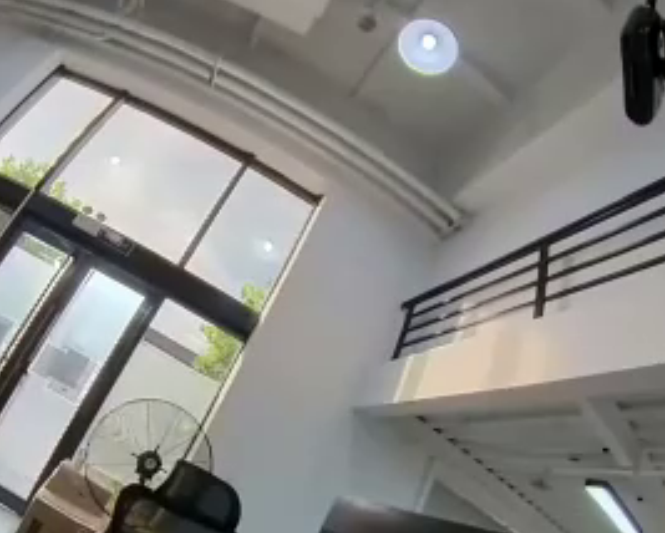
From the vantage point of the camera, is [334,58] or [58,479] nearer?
[58,479]

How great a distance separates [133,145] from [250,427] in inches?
127.68

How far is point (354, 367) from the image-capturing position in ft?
12.058

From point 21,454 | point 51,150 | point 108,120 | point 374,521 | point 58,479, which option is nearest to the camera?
point 374,521

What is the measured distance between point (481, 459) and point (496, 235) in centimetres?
222.9

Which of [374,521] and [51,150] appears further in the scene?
[51,150]

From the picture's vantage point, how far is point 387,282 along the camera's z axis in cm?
429.4

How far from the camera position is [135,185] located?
3.626 meters

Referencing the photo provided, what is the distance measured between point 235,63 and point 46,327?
359.5 centimetres

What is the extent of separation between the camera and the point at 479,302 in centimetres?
333.9

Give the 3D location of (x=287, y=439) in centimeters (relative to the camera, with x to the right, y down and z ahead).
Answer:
(-32.1, 147.8, 305.1)

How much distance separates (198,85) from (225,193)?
129.4 centimetres

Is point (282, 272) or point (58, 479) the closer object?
point (58, 479)

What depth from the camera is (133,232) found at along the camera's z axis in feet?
11.078

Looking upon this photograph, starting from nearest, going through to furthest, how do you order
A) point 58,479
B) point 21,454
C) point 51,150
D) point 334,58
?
point 58,479
point 21,454
point 51,150
point 334,58

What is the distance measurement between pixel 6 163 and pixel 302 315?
11.404ft

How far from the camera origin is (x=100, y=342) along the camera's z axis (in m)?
2.802

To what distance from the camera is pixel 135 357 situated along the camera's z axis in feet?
9.505

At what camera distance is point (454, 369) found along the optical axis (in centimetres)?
273.7

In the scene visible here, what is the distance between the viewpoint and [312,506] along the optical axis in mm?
2906

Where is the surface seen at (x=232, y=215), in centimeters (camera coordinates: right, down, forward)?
(-100.3, -56.3, 398.5)

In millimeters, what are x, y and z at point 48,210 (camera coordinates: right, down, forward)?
(-2582, -724, 3001)

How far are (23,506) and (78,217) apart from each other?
2.770 metres
